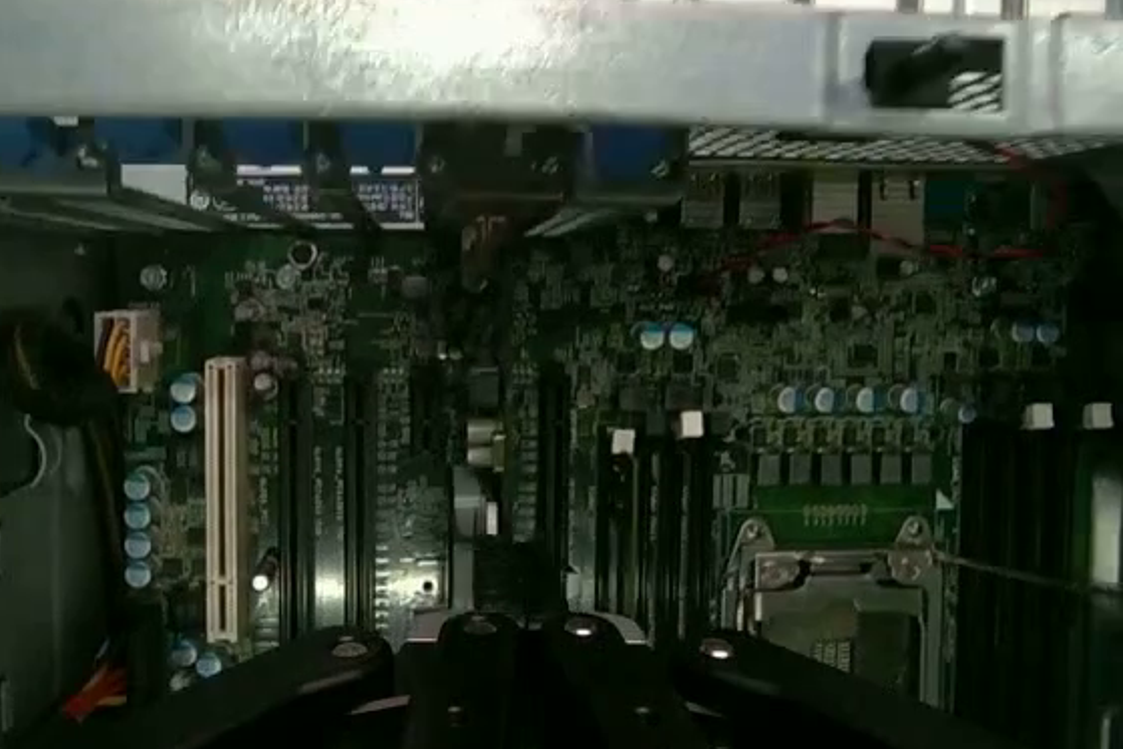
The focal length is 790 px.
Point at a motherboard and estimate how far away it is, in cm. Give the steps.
Pixel: (714, 400)
Edge pixels: (125, 428), (967, 439)
Size in pixels = sqrt((967 - 125)^2 + (439 - 428)^2) = 842 px
Actual size ≈ 27.4 cm
Depth = focal length * actual size / size in pixels = 790 * 27.4 / 842 = 25.7 cm
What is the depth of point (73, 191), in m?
0.140
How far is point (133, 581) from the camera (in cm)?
24.0
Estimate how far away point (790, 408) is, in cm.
25.1
